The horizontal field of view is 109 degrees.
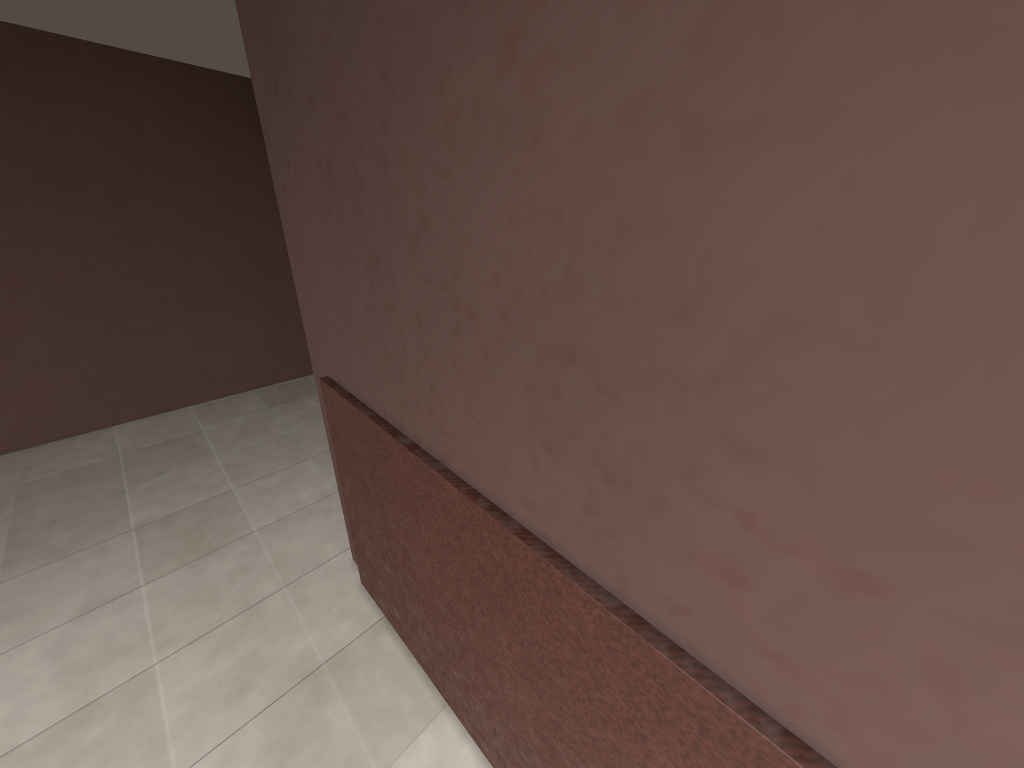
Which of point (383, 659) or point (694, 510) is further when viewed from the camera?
point (383, 659)

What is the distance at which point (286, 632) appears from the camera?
2.048m

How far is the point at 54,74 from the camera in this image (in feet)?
9.167

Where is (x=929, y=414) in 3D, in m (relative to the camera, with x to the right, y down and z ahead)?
(0.446, 0.033, 0.390)

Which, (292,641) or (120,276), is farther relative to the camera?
(120,276)

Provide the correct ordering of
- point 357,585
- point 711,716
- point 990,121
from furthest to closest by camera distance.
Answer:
point 357,585
point 711,716
point 990,121

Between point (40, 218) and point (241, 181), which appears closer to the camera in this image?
point (40, 218)

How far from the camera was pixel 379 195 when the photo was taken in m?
0.986

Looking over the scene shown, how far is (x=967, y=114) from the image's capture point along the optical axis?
320 millimetres

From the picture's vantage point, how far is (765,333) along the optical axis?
470 mm

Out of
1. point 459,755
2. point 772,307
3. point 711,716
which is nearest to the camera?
point 772,307

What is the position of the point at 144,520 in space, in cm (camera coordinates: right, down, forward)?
(-270.4, 100.4, 268.3)

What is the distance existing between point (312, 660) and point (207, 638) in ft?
2.041

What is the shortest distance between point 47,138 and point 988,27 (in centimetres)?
506.0

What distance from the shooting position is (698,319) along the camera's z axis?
521 mm

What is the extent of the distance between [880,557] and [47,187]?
5209 millimetres

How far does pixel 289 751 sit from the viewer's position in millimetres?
1613

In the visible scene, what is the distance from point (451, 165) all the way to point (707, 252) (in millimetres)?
557

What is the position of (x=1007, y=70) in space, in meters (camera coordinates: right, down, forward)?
(0.409, -0.259, 0.301)

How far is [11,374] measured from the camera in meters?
3.127

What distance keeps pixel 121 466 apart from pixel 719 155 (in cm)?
467.9

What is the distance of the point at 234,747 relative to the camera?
161.6 centimetres

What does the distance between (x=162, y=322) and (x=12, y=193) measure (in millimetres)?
1266
